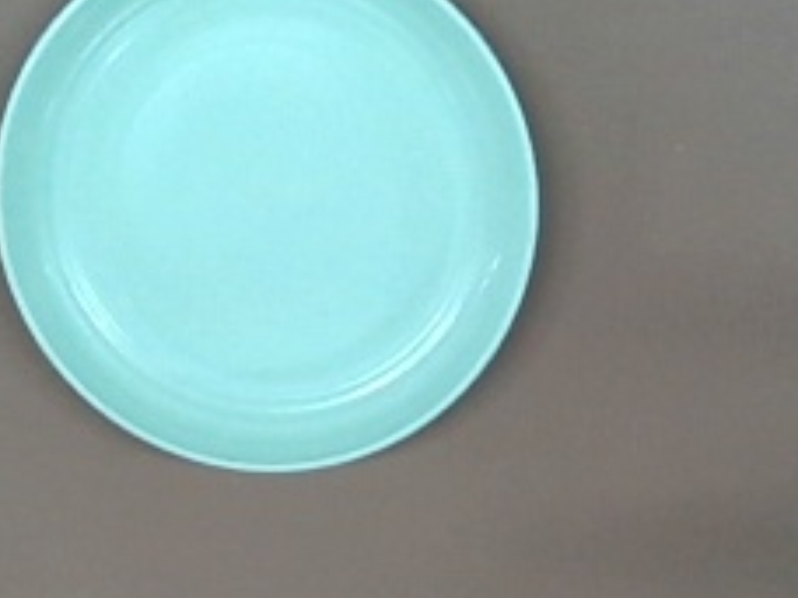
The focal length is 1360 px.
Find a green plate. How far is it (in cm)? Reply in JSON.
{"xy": [271, 194], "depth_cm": 51.3}
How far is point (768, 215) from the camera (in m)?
0.522
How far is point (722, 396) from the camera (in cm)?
54.6
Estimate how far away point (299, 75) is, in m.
0.497
